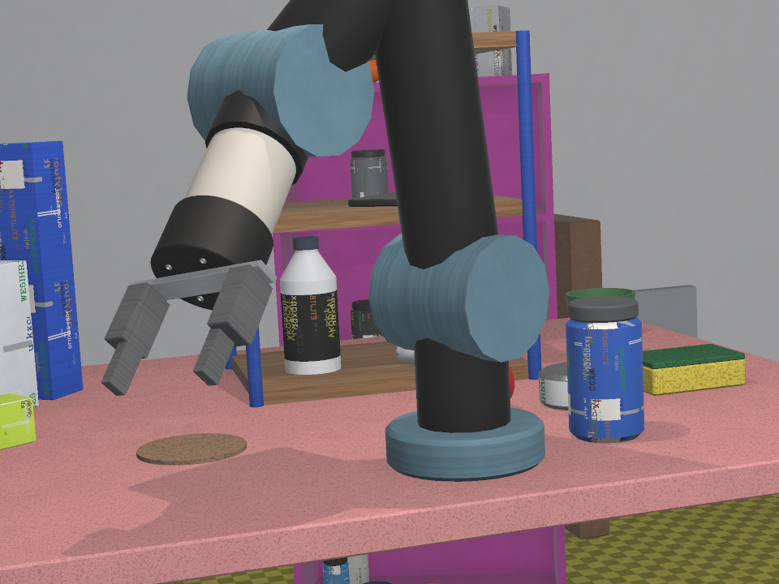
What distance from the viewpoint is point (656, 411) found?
4.322 feet

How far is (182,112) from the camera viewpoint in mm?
4916

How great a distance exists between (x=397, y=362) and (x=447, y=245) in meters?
0.473

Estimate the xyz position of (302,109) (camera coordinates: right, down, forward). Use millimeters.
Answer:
(-68, -142, 1045)

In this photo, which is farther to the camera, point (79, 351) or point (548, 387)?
point (79, 351)

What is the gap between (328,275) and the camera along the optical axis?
1509 mm

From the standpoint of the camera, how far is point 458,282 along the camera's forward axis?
108.1 cm

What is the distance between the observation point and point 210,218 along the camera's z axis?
97.6 centimetres

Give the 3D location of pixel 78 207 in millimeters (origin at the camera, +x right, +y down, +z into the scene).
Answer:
(-1159, -316, 4996)

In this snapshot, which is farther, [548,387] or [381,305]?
[548,387]

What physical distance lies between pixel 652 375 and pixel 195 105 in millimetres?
568

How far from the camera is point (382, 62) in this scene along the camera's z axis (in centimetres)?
108.7

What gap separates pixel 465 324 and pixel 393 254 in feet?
0.352

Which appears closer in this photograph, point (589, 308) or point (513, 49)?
point (589, 308)

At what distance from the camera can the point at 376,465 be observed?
117.1cm

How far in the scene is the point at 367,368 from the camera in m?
1.527

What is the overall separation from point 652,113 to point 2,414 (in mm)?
3803
